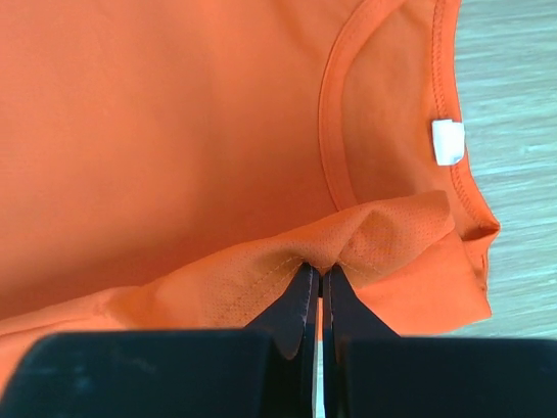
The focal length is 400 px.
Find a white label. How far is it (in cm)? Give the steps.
Position in the image: (448, 140)
Opposite edges: (448, 120), (448, 166)
Apparent size = 166 - 120 = 46 px
True size ~ 2.7 cm
Distance from the camera = focal length * true size / apparent size = 400 * 2.7 / 46 = 23.5 cm
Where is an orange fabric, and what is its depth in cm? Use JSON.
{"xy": [337, 247], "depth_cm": 14.9}
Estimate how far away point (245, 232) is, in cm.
24.4
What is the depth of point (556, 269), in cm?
28.4
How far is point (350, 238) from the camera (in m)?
0.161
